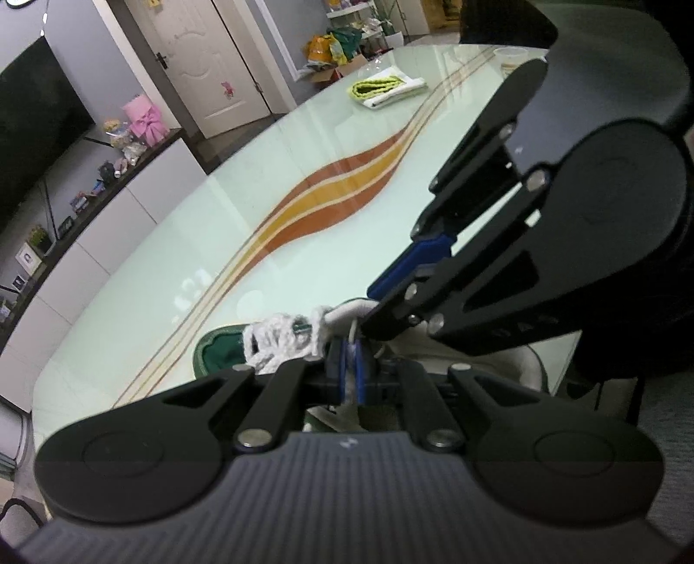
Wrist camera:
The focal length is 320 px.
How far away from the viewer does the surface at (356, 177) sit, in m? 0.385 m
distance from camera to the surface at (224, 19), in m? 1.668 m
what depth is the surface at (230, 103) at
Report lengths in m. 2.260 m
Of the surface at (222, 23) and the surface at (335, 109), which is a longer way from the camera? the surface at (222, 23)
What is the depth value of the surface at (336, 247), in m? 0.315 m
depth from camera for the surface at (439, 142)
Report lengths in m. 0.380 m
